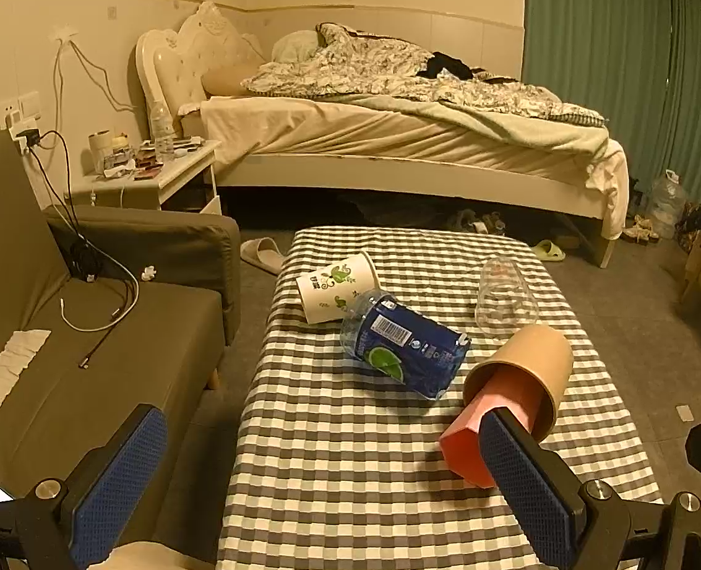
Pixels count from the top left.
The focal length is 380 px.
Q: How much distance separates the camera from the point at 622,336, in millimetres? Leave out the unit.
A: 1214
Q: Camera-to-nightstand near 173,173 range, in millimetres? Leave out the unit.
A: 1024
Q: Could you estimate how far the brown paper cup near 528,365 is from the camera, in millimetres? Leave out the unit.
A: 273
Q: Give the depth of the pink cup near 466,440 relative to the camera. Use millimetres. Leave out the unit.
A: 263
